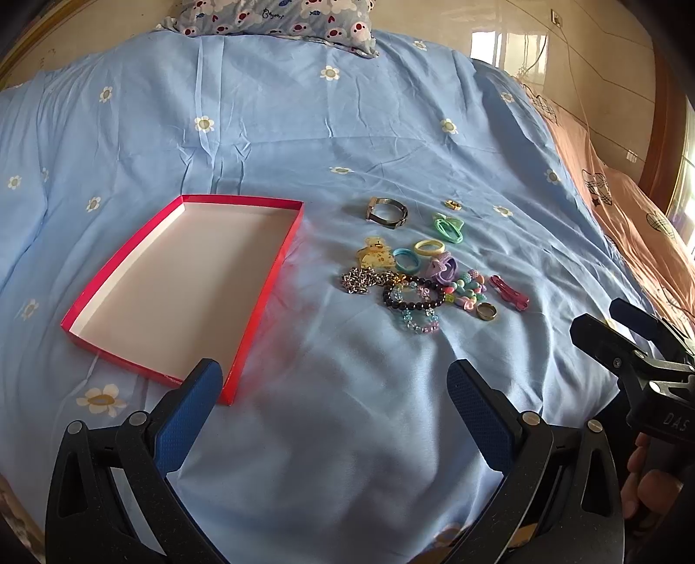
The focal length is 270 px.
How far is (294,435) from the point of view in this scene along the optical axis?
0.156m

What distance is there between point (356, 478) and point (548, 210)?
0.698 m

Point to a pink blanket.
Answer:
(629, 216)

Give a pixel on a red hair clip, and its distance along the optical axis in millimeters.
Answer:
(511, 293), 256 millimeters

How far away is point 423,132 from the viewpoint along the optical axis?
0.555m

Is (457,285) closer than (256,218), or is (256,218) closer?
(457,285)

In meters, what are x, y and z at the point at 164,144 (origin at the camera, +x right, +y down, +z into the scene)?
(-0.377, -0.312, 0.442)

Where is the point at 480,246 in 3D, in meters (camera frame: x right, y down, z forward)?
(0.206, -0.056, 0.338)

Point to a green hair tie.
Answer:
[449,228]

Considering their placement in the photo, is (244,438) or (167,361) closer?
(244,438)

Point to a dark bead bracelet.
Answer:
(413, 295)

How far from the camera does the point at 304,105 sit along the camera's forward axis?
20.24 inches

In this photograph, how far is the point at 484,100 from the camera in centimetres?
57.0

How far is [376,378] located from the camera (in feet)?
0.609

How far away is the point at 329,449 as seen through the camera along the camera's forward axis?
0.484ft

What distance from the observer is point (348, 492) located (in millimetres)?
127

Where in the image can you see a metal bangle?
(386,213)

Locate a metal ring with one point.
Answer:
(486, 310)

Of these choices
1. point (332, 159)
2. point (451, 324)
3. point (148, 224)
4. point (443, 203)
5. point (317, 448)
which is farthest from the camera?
point (332, 159)

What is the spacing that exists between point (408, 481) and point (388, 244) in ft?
0.871

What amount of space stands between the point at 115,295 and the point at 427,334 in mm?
340

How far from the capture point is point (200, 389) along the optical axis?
0.082 meters

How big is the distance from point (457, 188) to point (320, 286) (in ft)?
1.320
